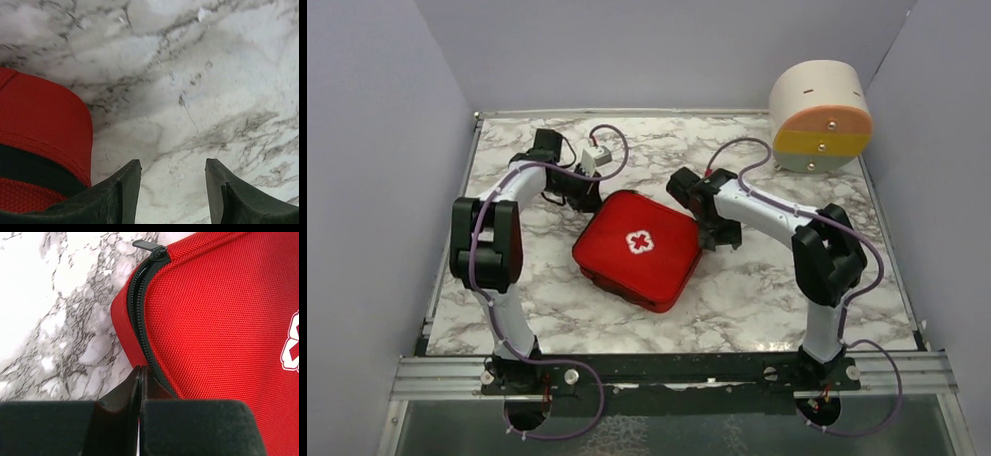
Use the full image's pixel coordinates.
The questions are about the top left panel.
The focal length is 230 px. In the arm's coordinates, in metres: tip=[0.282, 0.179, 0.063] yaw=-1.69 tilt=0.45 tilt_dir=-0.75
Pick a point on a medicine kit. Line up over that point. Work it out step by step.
Medicine kit: pixel (39, 122)
Where the gripper would land: (157, 126)
Gap right in the picture ≈ -0.071 m
Gap up in the picture ≈ 0.037 m
Picture right, in the arm's axes = (cos(yaw), sin(yaw)) = (cos(-1.69), sin(-1.69)) = (-0.119, -0.993)
Picture up, in the arm's axes = (-sin(yaw), cos(yaw)) = (0.993, -0.119)
Move = gap right × picture right + gap up × picture up = -0.071 × (-0.119, -0.993) + 0.037 × (0.993, -0.119) = (0.045, 0.066) m
New position = tip + move = (0.282, 0.179) + (0.045, 0.066) = (0.327, 0.245) m
Length of the move = √(0.045² + 0.066²) = 0.080 m
Lined up to begin with (within 0.02 m)? 0.080 ≥ 0.02, so no
